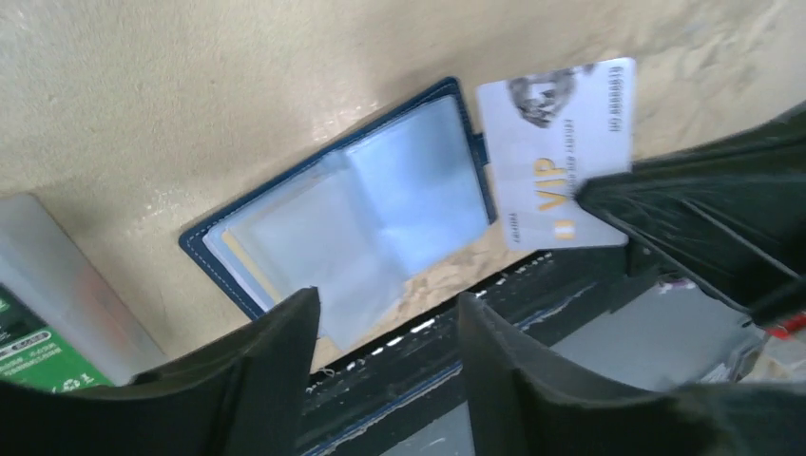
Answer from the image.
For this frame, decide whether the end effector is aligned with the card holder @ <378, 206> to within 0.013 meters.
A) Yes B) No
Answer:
B
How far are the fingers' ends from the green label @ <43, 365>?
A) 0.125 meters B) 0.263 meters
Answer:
A
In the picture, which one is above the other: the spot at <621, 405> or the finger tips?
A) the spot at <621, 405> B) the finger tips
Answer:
B
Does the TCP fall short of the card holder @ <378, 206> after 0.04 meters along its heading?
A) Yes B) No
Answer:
A
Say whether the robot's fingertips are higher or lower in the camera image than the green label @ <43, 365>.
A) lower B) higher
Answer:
B
